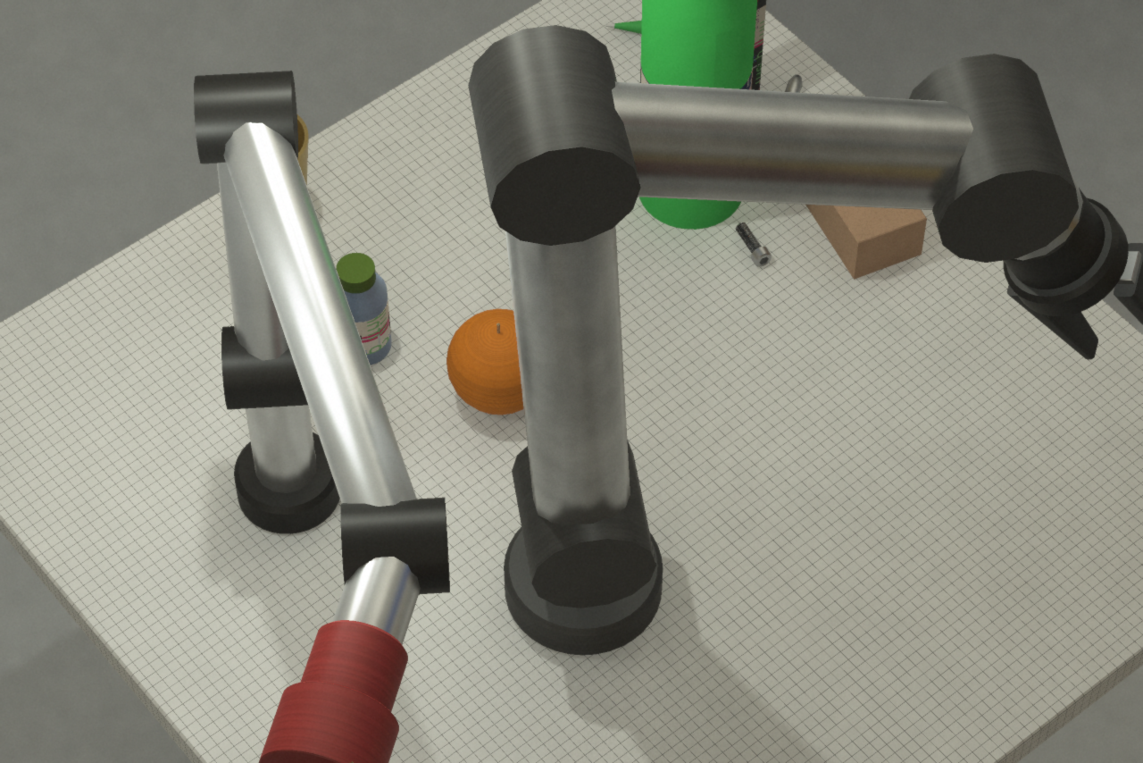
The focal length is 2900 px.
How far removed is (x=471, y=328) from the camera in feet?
7.308

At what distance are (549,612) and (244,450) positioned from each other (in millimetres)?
274

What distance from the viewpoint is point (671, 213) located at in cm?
236.3

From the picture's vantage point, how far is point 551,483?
2004 mm

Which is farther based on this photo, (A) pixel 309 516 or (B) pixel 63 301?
(B) pixel 63 301

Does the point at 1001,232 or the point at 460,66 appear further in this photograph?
the point at 460,66

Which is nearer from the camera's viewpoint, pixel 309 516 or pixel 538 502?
pixel 538 502

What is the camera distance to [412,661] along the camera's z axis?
2136mm

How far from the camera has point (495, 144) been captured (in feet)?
5.620

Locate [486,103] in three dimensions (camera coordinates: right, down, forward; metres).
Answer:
(-0.051, -0.166, 1.733)

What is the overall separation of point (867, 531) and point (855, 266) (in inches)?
9.55

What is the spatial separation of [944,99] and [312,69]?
159.6 centimetres

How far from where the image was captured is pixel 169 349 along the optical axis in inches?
90.72

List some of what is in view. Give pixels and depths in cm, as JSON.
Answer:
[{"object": "bottle", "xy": [367, 303], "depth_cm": 223.7}]

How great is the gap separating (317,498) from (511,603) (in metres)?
0.170

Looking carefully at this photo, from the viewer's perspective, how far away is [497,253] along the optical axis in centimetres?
236.1

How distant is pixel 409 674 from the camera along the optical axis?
213.0 centimetres

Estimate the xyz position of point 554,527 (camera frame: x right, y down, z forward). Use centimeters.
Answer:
(-1.2, 10.3, 204.4)
